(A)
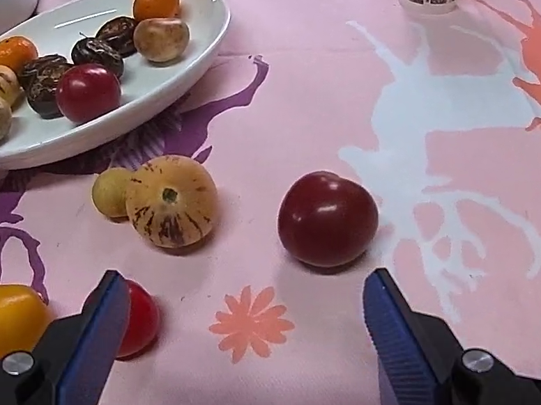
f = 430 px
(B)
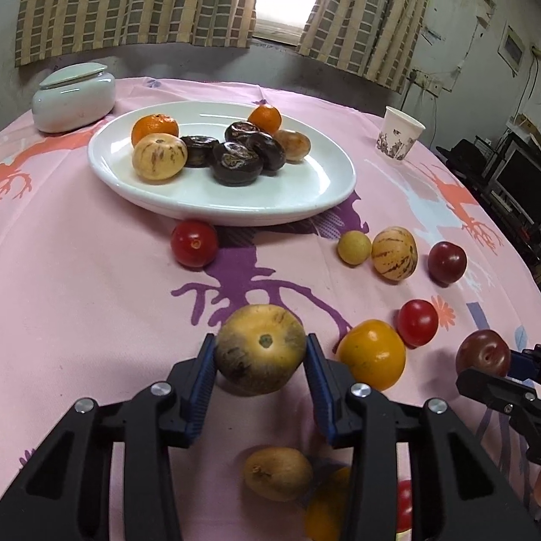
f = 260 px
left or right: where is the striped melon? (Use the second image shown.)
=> right
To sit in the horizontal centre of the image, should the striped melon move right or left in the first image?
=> right
